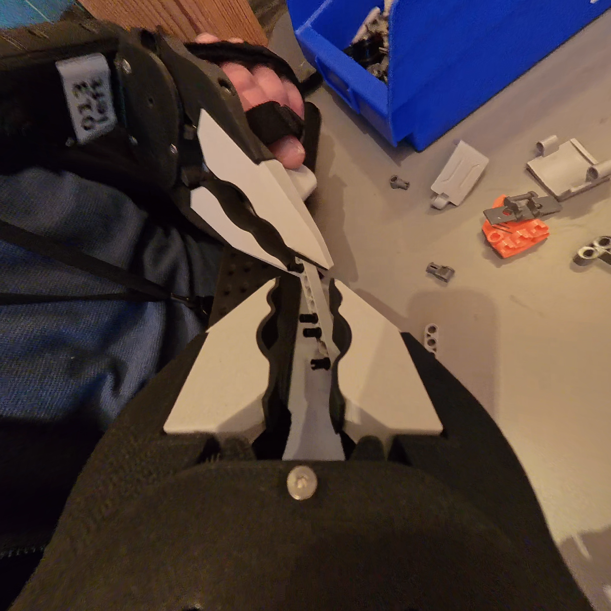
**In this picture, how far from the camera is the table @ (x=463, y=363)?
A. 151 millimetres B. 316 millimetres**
A.

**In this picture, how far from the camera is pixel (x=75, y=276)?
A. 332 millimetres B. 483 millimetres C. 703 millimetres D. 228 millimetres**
D.

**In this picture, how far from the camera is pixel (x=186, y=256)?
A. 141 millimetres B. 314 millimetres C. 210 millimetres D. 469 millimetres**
B.

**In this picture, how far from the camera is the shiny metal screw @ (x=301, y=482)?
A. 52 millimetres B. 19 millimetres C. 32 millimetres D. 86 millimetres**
A.

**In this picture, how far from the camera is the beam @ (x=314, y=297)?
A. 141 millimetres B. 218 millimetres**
A.

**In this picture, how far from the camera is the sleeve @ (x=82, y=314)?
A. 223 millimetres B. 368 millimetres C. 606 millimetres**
A.

